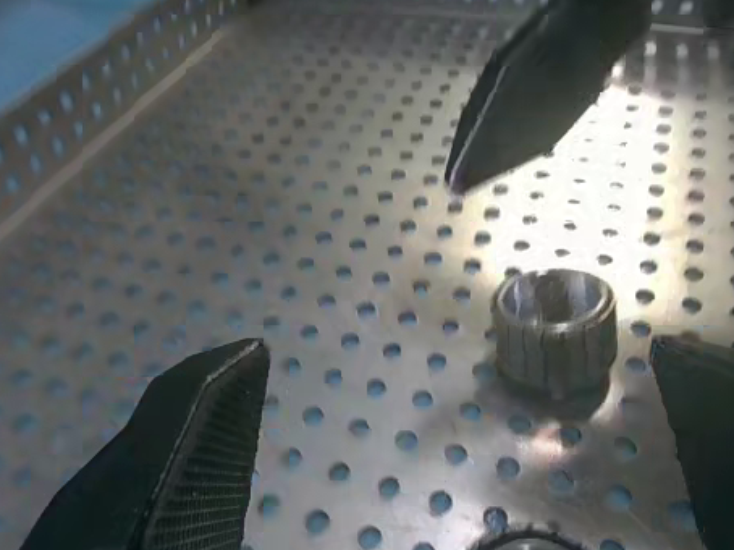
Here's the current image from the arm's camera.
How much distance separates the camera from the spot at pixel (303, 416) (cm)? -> Around 20.1 centimetres.
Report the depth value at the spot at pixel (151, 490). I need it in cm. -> Around 6.4 centimetres.
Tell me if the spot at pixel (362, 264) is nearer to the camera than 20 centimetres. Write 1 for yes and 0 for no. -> 0
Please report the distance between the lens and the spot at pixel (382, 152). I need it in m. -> Around 0.302 metres.
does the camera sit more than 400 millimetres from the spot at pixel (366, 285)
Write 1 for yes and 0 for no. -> 0
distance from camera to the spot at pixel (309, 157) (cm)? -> Around 30.7 centimetres.
